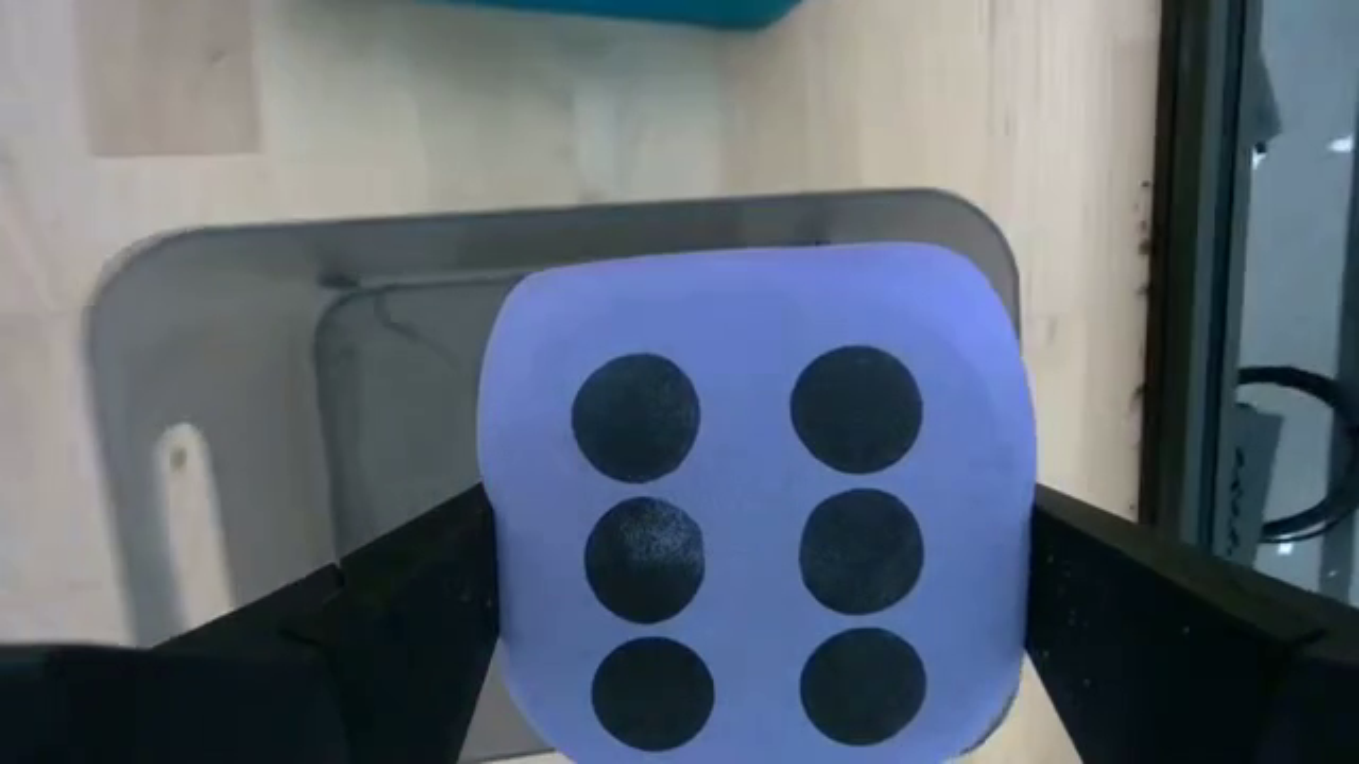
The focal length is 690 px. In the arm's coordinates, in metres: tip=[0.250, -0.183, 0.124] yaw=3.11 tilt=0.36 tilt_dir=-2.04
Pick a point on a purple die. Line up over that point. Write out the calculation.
Purple die: at (757, 510)
Spot straight below the gripper: (748, 502)
Error right in the picture ≈ -0.004 m
Error up in the picture ≈ 0.004 m
Picture right, in the arm's axes = (cos(yaw), sin(yaw)) = (cos(3.11), sin(3.11)) = (-1.000, 0.032)
Picture up, in the arm's axes = (-sin(yaw), cos(yaw)) = (-0.032, -1.000)
Move = error right × picture right + error up × picture up = -0.004 × (-1.000, 0.032) + 0.004 × (-0.032, -1.000) = (0.004, -0.004) m
New position = tip + move = (0.250, -0.183) + (0.004, -0.004) = (0.254, -0.187) m
Distance to move = √(0.004² + (-0.004)²) = 0.006 m
Lined up before moving (within 0.02 m)? 0.006 < 0.02, so yes
